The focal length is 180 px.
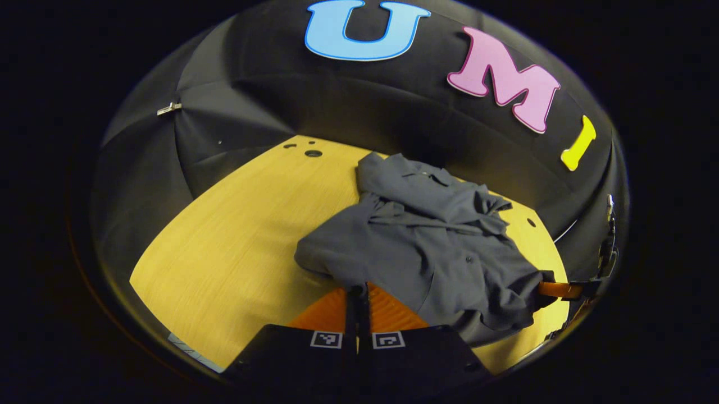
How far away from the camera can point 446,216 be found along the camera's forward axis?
1.030 feet

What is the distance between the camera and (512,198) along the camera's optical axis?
53.4 cm

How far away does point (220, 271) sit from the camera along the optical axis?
17.9cm

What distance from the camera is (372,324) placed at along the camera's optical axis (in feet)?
0.261

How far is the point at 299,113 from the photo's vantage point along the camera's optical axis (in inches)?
20.24

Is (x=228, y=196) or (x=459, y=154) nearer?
(x=228, y=196)

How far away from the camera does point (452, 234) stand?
11.74 inches

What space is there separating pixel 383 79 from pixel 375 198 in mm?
352

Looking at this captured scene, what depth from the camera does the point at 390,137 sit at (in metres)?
0.518

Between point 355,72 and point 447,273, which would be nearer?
point 447,273

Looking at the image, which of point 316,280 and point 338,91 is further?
point 338,91

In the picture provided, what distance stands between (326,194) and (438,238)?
0.775 feet

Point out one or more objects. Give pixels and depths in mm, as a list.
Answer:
- grey button shirt (432, 247): 262 mm
- sleeve (427, 221): 305 mm
- yellow wooden table (236, 235): 235 mm

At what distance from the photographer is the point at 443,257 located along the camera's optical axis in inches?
9.70

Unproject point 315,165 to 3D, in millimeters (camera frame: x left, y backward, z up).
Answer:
(117, -460, 123)

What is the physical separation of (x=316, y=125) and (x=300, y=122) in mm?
66

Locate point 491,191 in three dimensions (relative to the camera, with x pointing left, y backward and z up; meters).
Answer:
(-0.510, -0.555, 0.061)

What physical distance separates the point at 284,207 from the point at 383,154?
0.410 metres
